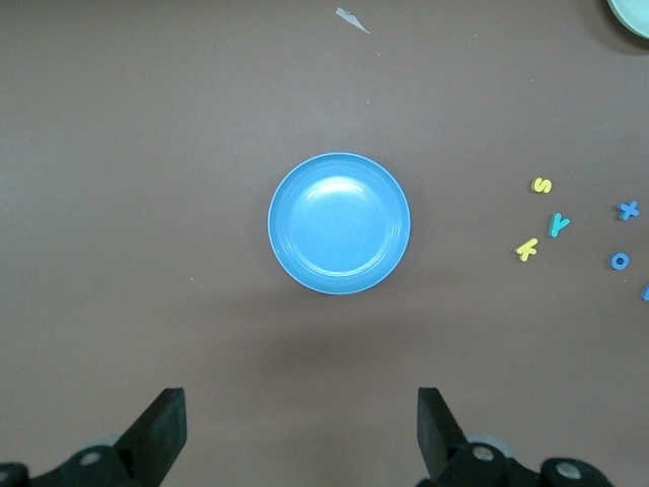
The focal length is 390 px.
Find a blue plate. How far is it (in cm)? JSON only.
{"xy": [339, 213], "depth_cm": 56.3}
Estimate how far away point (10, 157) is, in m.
0.556
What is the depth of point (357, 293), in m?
0.583
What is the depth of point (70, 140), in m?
0.554
